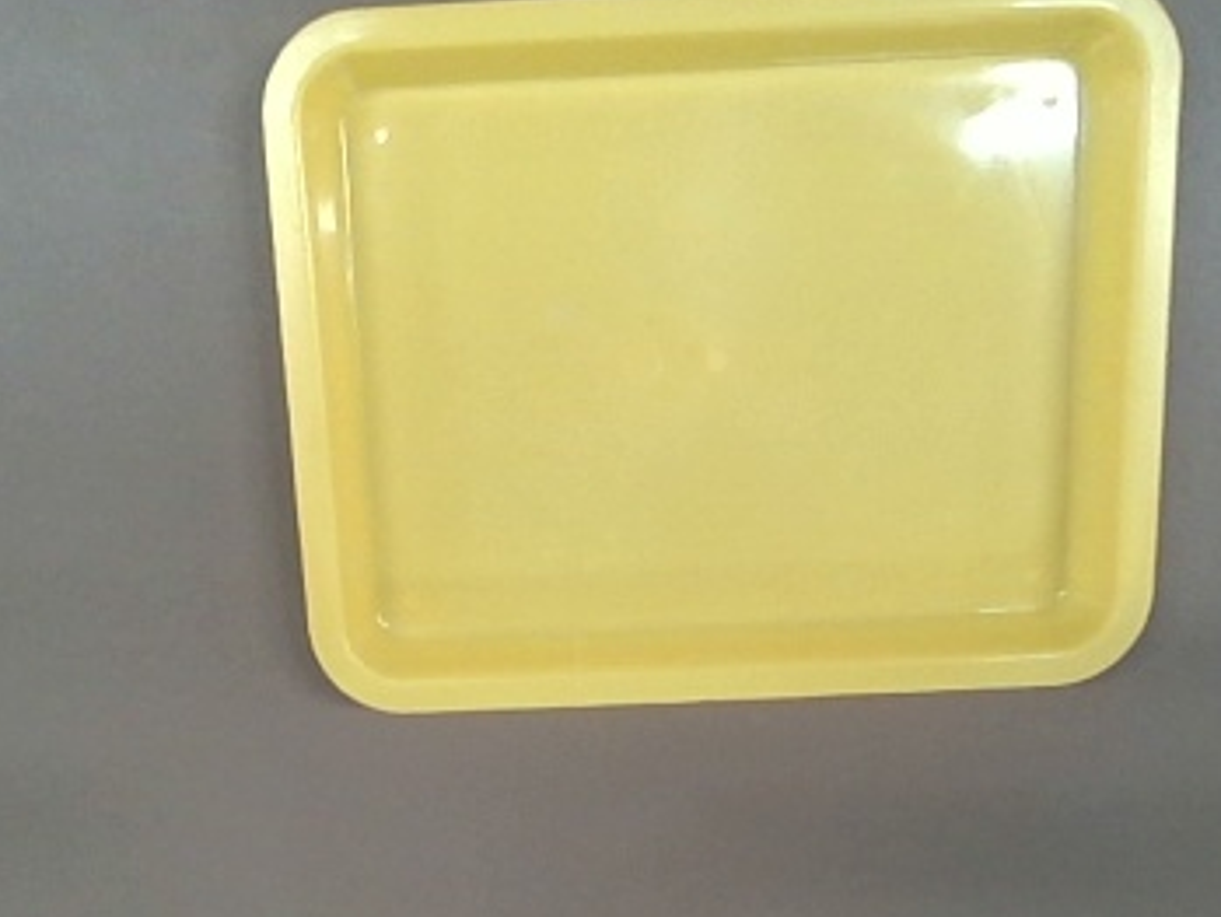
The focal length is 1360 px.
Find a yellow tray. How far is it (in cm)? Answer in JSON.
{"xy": [729, 323], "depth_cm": 53.4}
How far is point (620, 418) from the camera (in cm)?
54.3
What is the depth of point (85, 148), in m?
0.523
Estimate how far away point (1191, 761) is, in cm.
57.0
